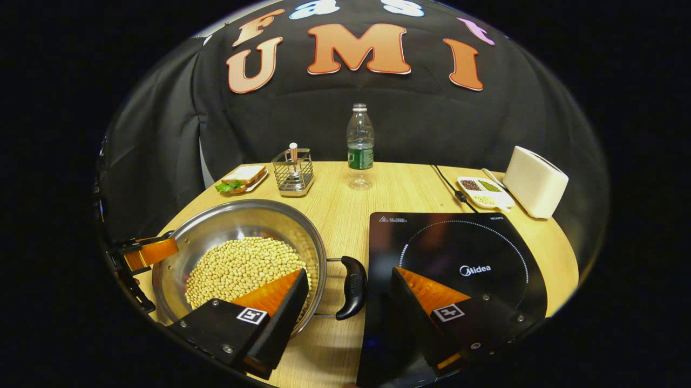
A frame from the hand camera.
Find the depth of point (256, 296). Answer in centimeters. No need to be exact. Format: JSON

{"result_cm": 9}

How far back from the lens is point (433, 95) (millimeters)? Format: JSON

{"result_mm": 467}

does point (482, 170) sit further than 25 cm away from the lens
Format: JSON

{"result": true}

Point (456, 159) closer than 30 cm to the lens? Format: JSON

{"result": false}

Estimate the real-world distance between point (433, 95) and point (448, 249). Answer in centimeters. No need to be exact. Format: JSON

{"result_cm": 60}

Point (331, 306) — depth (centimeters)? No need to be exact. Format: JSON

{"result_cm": 18}

